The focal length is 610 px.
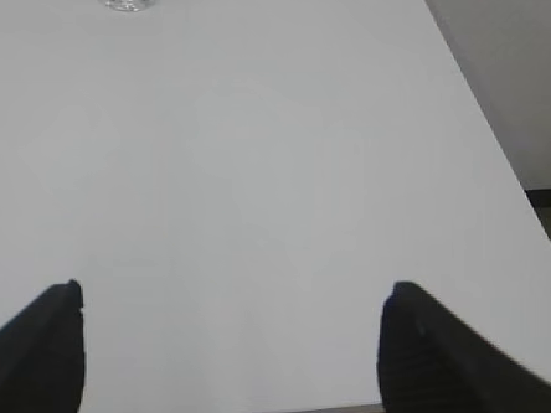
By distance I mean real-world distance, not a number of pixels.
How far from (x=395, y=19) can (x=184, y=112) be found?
241 millimetres

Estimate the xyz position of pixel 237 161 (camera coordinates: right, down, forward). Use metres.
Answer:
(-0.028, -0.033, 0.448)

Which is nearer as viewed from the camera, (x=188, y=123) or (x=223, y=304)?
(x=223, y=304)

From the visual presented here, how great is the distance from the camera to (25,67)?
0.47 meters

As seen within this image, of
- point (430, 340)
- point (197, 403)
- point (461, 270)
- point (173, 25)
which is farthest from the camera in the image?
point (173, 25)

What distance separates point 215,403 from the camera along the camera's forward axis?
34.3 cm

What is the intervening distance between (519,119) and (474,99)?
0.76 metres

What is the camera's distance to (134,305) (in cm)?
36.8

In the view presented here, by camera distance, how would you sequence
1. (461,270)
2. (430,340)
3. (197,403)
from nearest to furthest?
1. (430,340)
2. (197,403)
3. (461,270)

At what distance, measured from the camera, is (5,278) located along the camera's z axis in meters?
0.36

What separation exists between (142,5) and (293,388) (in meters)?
0.36

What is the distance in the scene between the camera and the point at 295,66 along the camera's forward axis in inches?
20.55

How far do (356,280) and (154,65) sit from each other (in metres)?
0.24

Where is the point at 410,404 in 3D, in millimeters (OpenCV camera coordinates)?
(22, 33, 107)

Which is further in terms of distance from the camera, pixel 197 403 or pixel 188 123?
pixel 188 123

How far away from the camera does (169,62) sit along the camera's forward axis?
50.2cm

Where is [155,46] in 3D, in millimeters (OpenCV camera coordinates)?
(-103, -138, 512)

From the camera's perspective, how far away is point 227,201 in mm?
425

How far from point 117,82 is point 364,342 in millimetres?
275

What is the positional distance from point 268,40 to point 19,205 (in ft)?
0.86

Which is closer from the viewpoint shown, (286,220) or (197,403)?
(197,403)

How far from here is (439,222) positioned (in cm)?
44.3

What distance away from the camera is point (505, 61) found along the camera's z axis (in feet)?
3.50
